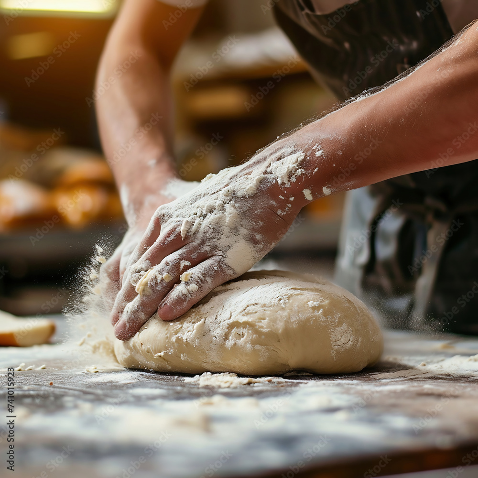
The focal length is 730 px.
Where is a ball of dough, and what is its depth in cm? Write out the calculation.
Location: (262, 330)
Edges: (114, 343), (374, 320)
Apparent size = sqrt((374 - 114)^2 + (343 - 320)^2) = 261 px
Actual size ≈ 19.5 cm
Distance from the camera = focal length * actual size / apparent size = 730 * 19.5 / 261 = 54.5 cm
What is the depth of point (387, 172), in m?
0.519
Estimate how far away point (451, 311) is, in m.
0.760
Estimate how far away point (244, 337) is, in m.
0.529
